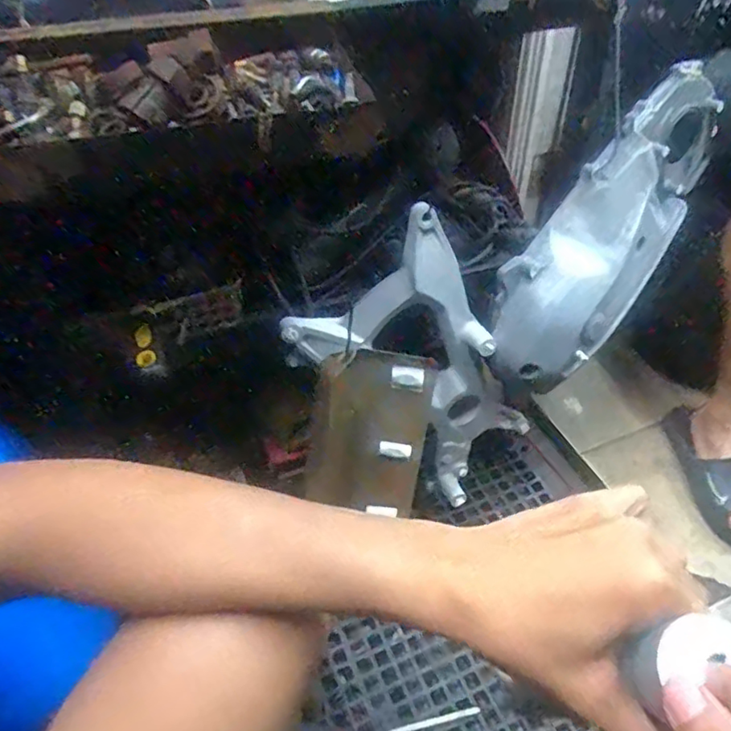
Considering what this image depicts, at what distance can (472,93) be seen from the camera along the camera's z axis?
0.622 m

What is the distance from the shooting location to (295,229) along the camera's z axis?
63.4 cm

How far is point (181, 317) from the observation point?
63.6cm

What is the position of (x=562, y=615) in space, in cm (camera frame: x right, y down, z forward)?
(8.6, 10.8, 25.1)

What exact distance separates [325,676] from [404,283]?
526 millimetres

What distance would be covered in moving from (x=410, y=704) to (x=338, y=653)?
0.115m

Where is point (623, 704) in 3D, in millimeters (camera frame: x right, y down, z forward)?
(110, 144, 244)

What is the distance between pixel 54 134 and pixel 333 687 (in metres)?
0.706

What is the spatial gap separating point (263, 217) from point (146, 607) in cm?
40.2

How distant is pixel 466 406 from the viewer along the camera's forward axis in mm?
825

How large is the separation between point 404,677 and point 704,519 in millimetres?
532

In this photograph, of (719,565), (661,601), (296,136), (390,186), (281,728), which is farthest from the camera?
(719,565)

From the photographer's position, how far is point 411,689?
77.7cm

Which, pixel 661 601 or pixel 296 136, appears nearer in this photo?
pixel 661 601

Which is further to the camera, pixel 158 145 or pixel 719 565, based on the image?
pixel 719 565

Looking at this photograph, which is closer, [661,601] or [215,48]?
[661,601]

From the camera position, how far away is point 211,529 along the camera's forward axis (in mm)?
282

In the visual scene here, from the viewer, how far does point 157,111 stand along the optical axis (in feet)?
1.357

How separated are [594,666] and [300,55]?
18.83 inches

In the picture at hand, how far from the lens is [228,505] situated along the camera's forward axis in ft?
0.957

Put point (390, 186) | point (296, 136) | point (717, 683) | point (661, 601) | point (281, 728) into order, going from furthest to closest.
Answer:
point (390, 186)
point (296, 136)
point (281, 728)
point (661, 601)
point (717, 683)

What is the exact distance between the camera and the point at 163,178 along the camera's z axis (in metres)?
0.476

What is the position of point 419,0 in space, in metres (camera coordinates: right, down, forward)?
(0.047, -0.311, 0.512)
